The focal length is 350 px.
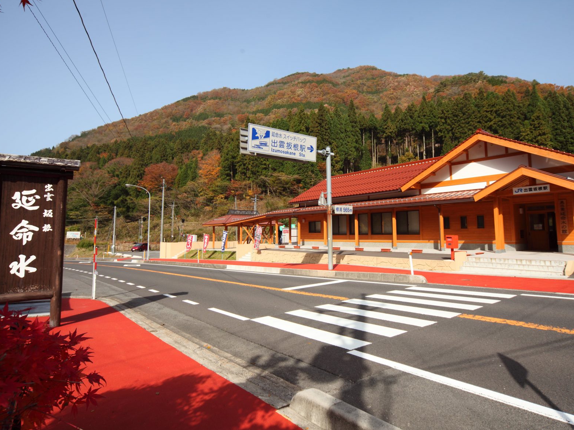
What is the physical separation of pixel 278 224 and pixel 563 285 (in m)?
24.6

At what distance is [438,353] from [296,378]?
2.15 metres

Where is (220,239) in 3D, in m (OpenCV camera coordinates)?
(-7.89, 2.86, 42.54)

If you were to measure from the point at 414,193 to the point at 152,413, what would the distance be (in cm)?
2131

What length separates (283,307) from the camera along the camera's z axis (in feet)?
29.5

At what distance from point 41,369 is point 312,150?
14.2 meters

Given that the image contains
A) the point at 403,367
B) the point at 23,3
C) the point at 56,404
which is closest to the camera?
the point at 56,404

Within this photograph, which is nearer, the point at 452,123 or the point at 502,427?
the point at 502,427

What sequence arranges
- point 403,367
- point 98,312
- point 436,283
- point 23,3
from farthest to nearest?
1. point 436,283
2. point 98,312
3. point 403,367
4. point 23,3

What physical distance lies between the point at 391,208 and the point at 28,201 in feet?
63.9

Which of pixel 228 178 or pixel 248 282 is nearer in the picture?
pixel 248 282

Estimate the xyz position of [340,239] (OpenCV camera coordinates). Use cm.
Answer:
(412, 181, 2670)

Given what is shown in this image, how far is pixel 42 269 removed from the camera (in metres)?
7.27

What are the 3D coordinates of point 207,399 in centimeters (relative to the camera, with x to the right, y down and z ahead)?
(-87, 204, 403)

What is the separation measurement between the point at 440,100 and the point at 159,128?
178ft

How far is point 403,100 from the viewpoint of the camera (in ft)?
251

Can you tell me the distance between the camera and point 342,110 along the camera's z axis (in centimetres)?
6933

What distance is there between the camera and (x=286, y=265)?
64.7 ft

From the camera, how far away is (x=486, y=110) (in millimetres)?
44728

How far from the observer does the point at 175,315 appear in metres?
8.89

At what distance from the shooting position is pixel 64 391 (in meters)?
2.22

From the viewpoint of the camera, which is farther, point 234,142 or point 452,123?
point 234,142

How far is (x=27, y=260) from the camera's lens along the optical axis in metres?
7.15
